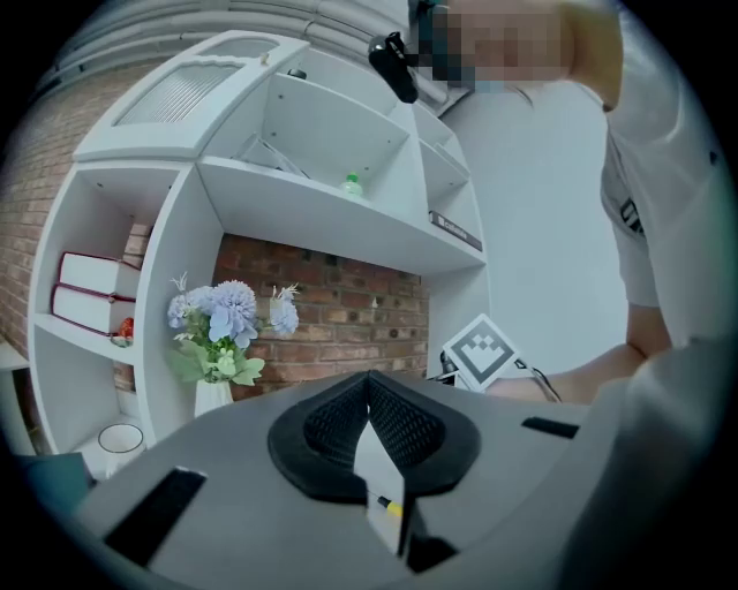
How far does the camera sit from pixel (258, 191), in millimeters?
227 mm

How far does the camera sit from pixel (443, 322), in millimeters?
588 mm

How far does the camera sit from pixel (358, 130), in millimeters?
387 mm

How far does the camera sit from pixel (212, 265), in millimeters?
308 mm

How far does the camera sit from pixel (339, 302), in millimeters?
548 mm

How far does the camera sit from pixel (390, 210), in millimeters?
295 mm

